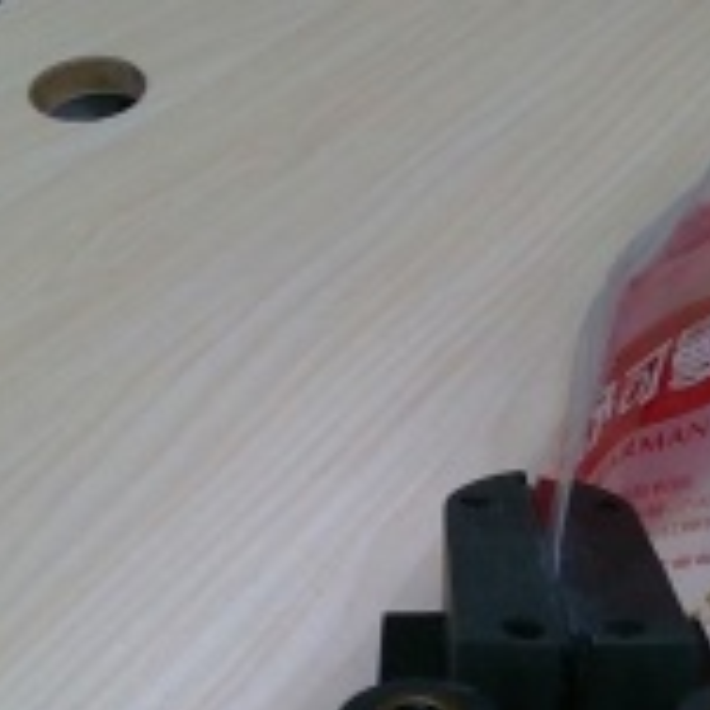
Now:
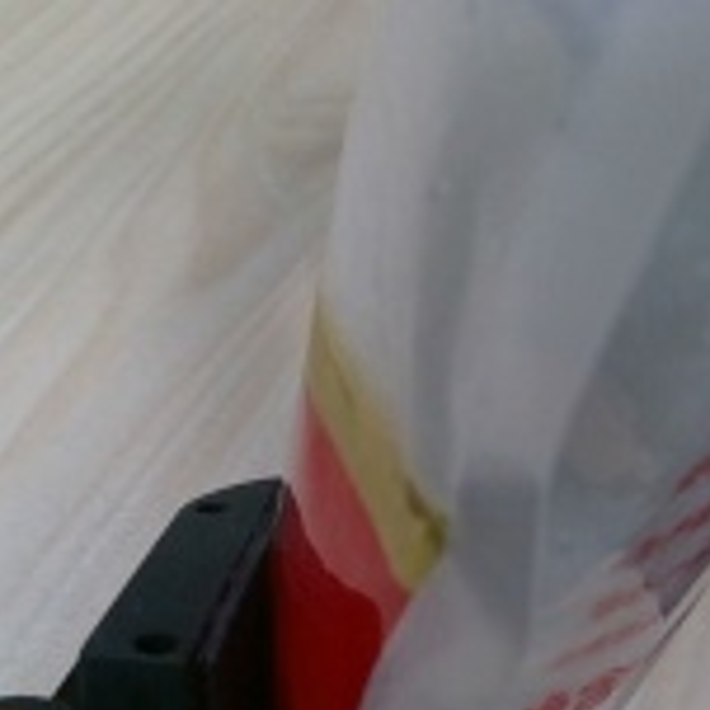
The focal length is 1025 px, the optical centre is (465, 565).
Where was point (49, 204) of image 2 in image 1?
[451, 386]
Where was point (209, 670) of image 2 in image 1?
on the gripper
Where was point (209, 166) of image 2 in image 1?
[572, 358]
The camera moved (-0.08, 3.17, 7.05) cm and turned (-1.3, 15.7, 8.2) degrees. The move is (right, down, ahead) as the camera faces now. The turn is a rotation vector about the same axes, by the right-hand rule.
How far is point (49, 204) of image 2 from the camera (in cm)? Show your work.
Same point in image 1: (451, 386)
Lens distortion: small
With the camera's turn undone = (451, 386) rotated by (1.3, -15.7, -8.2) degrees = (133, 378)
Shift in y = 378 − 204 = 174 px
Pixels from centre = 378 − 565 = -187 px
Depth = (focal length × move down − pixels from centre × move ahead) ÷ shift = (1025 × 3.17 − (-187) × 7.05) ÷ 174 = (3249.25 − (-1318.35)) ÷ 174 = 4567.6 ÷ 174 = 26.3 cm
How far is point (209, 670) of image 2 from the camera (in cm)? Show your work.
Same point in image 1: it moves with the camera, so can't triangulate
Depth ≈ 7.8 cm
